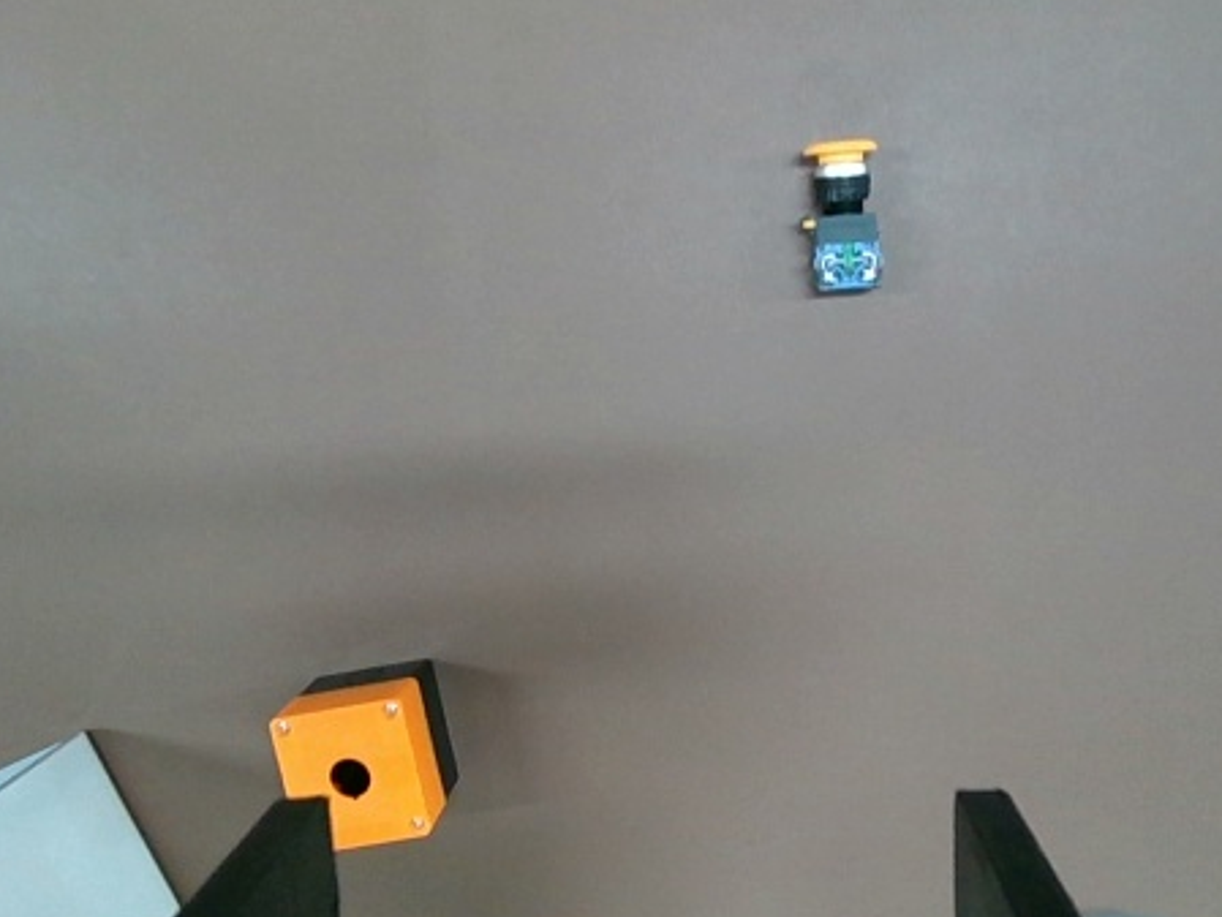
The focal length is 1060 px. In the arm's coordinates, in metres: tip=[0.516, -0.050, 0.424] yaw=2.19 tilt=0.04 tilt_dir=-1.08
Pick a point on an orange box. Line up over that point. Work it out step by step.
Orange box: at (366, 744)
Going straight down, the gripper lands at: (715, 451)
Gap right in the image ≈ -0.182 m
Gap up in the image ≈ -0.145 m
Image right, in the arm's axes = (cos(yaw), sin(yaw)) = (cos(2.19), sin(2.19)) = (-0.580, 0.814)
Image up, in the arm's axes = (-sin(yaw), cos(yaw)) = (-0.814, -0.580)
Move = gap right × image right + gap up × image up = -0.182 × (-0.580, 0.814) + (-0.145) × (-0.814, -0.580) = (0.224, -0.064) m
Target = tip + move = (0.516, -0.050) + (0.224, -0.064) = (0.740, -0.114) m
Distance to move = √(0.224² + (-0.064)²) = 0.233 m
Already lined up (within 0.02 m)? 0.233 ≥ 0.02, so no
